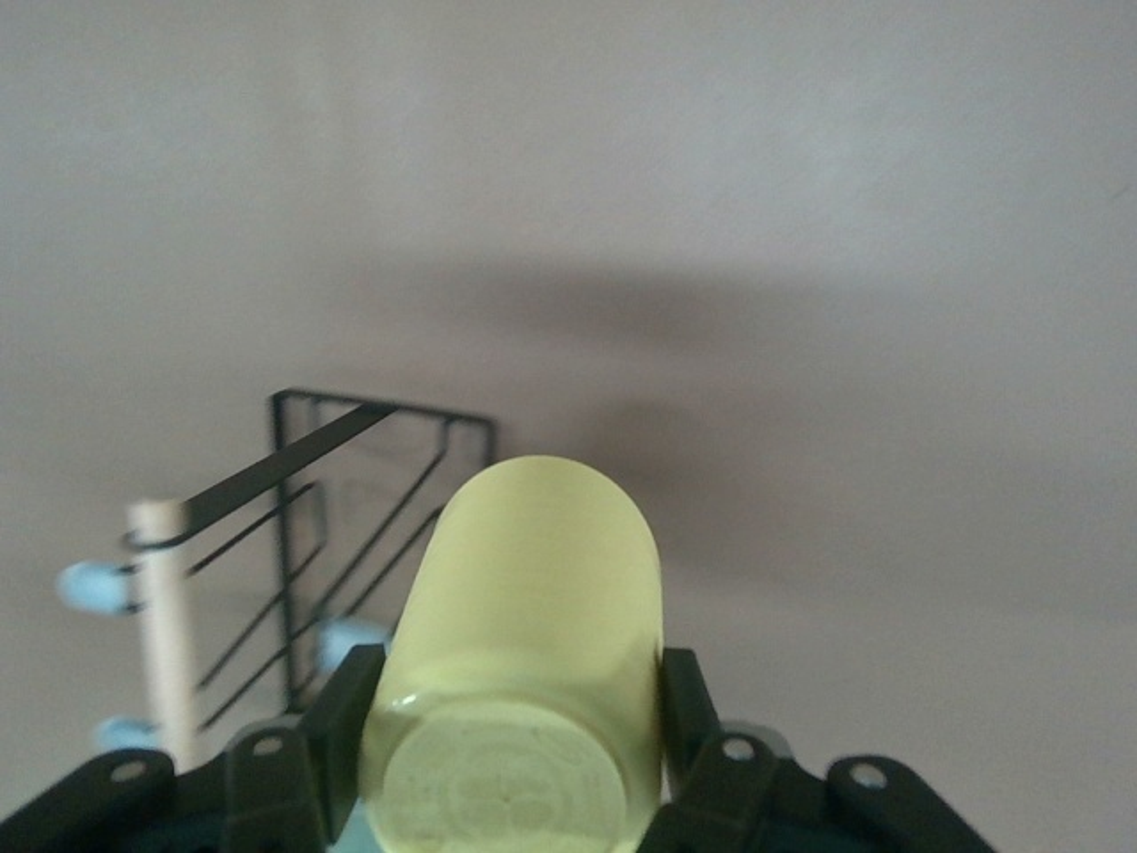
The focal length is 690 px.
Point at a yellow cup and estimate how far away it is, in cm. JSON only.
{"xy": [510, 736], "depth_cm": 11.8}
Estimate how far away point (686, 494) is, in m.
0.367
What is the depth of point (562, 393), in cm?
36.5
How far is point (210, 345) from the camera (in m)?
0.400
